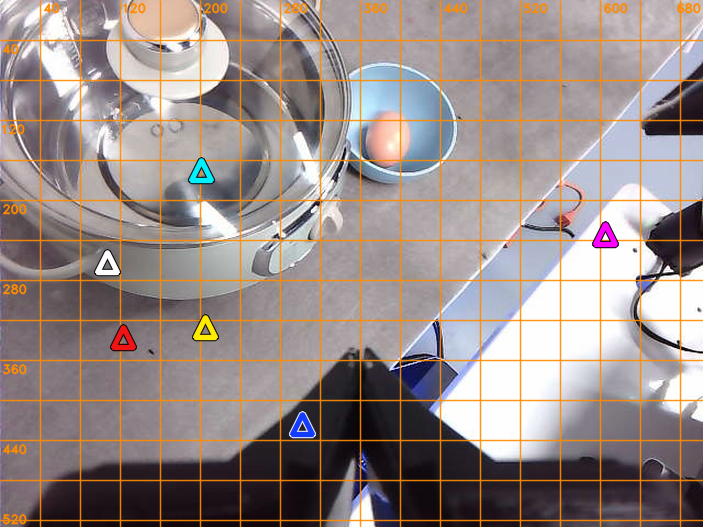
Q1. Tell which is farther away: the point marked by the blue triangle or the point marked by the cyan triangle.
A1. the point marked by the cyan triangle

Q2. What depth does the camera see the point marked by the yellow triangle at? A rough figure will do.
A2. I'd estimate 17 inches.

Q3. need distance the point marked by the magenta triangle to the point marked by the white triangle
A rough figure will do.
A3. Around 21 inches.

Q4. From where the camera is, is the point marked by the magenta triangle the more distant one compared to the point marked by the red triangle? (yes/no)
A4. yes

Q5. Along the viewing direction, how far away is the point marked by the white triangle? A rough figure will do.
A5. 12 inches from the camera.

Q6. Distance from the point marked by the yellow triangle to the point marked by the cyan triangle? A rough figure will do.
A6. ~5 inches

